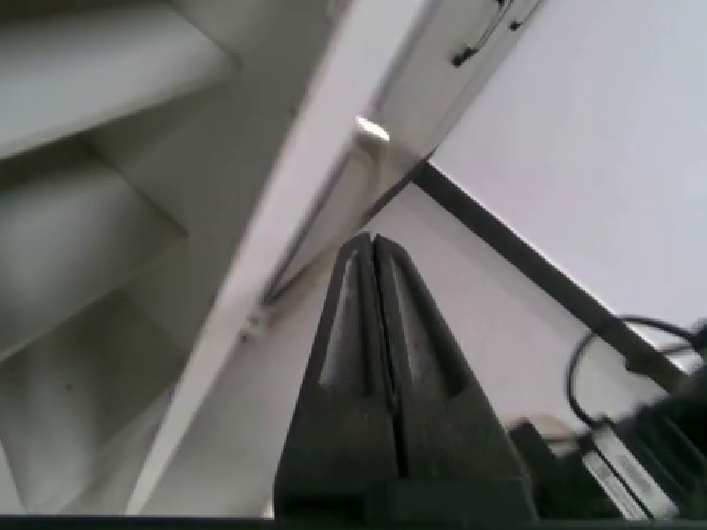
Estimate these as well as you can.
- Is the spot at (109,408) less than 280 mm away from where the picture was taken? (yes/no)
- No
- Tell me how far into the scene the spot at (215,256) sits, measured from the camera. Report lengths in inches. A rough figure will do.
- 22 in
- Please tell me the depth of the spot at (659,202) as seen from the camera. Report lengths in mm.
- 1195 mm
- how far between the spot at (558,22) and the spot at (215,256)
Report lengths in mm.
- 961 mm
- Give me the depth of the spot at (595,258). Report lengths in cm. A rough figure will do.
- 134 cm
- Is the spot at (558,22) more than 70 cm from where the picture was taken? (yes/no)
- Yes
